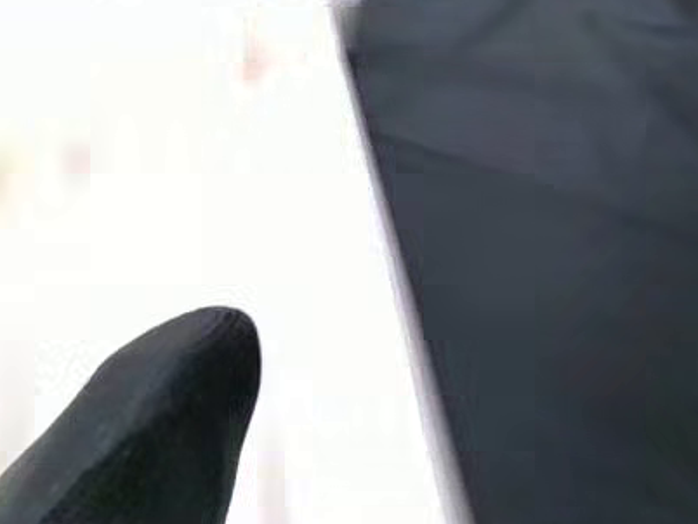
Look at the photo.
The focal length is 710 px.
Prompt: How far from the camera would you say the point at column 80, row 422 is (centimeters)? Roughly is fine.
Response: 7 centimetres

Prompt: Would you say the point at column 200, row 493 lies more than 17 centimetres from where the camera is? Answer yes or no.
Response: No

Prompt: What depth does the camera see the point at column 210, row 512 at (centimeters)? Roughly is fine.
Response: 8 centimetres

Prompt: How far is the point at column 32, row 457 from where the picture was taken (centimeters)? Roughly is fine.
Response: 7 centimetres

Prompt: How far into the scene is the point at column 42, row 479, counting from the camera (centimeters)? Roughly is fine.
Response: 7 centimetres

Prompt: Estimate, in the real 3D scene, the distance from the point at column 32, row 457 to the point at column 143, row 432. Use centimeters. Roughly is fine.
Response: 1 centimetre

